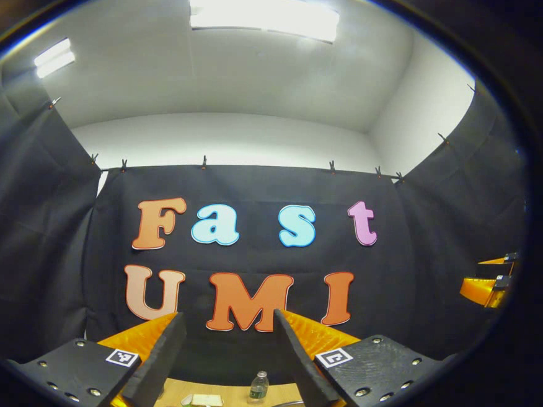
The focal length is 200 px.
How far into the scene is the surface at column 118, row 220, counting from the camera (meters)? 0.846 m
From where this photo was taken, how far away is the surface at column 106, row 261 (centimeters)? 69.7 cm
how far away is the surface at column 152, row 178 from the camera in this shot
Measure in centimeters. 103.8 cm
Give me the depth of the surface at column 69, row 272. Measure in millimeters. 484 mm
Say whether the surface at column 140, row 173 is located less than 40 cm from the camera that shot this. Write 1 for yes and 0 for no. 0
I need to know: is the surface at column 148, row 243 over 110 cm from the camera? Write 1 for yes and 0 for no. 0
